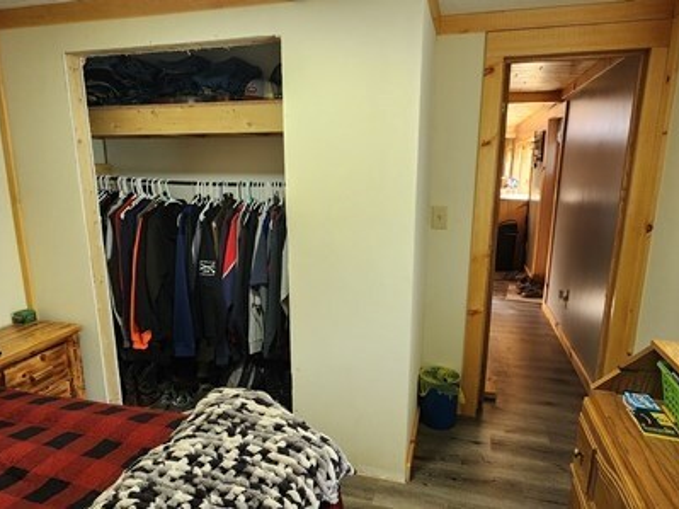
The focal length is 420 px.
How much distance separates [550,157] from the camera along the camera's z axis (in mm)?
4982

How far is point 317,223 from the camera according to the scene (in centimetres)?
188

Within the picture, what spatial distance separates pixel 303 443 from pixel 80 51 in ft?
6.75

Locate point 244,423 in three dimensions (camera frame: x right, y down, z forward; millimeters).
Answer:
(-273, 483, 1202)

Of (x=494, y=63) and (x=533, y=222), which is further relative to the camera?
(x=533, y=222)

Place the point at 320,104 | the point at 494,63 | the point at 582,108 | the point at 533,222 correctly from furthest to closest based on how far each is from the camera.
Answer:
the point at 533,222
the point at 582,108
the point at 494,63
the point at 320,104

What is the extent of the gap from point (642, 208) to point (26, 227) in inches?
128

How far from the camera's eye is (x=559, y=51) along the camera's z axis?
2100mm

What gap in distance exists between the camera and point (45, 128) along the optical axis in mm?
2124

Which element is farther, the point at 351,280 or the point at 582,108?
the point at 582,108

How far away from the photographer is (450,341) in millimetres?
2581

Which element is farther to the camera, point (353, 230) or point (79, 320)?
point (79, 320)

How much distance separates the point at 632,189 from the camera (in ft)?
7.03

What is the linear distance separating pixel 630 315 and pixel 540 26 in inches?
62.3

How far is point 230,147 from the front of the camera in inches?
107

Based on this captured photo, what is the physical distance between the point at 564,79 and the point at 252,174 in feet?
9.34

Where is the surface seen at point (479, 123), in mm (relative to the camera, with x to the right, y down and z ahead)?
(757, -710, 2277)

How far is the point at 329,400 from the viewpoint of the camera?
2.05 m

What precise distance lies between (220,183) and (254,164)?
0.82 feet

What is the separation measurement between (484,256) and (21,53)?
2.63m

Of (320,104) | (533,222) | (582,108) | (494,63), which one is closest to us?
(320,104)

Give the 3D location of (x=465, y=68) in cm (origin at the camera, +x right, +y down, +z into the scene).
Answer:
(67, -98, 223)

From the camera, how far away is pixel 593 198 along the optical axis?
9.86 ft
